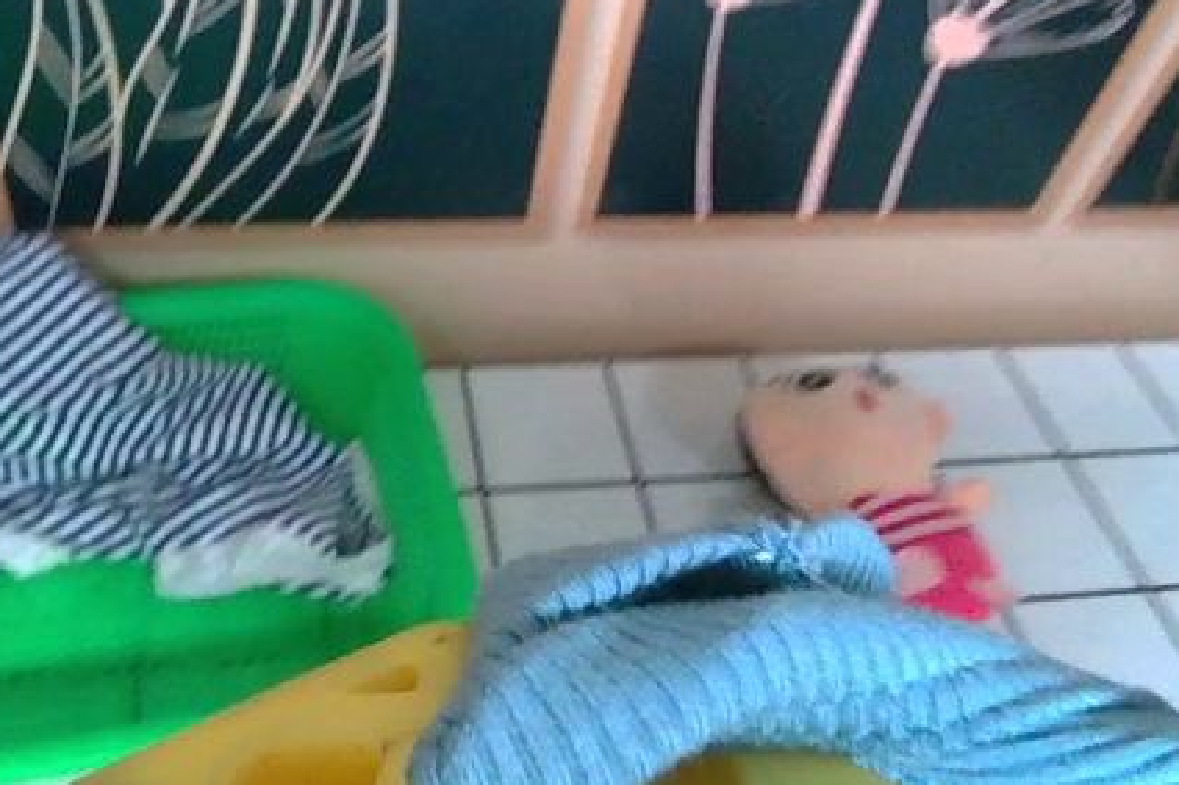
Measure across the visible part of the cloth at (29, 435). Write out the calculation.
Actual size ≈ 18.3 cm
Opposite edges: (25, 573), (36, 238)
Apparent size = √((36 − 25)² + (573 − 238)²) = 335 px
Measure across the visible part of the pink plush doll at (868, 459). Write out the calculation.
Actual size ≈ 15.0 cm
Opposite edges: (770, 383), (991, 555)
Apparent size = √((991 − 770)² + (555 − 383)²) = 280 px
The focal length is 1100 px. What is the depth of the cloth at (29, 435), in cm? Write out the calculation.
Depth = focal length × actual size ÷ apparent size = 1100 × 18.3 ÷ 335 = 60.1 cm
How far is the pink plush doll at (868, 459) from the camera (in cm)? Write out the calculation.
Depth = focal length × actual size ÷ apparent size = 1100 × 15.0 ÷ 280 = 58.9 cm
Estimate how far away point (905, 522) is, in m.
0.601
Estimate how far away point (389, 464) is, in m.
0.613
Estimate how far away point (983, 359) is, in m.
0.795
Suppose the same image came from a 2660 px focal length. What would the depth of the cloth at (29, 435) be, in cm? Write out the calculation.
Depth = focal length × actual size ÷ apparent size = 2660 × 18.3 ÷ 335 = 145.3 cm
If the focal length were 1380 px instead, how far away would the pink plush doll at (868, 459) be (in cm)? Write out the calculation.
Depth = focal length × actual size ÷ apparent size = 1380 × 15.0 ÷ 280 = 73.9 cm
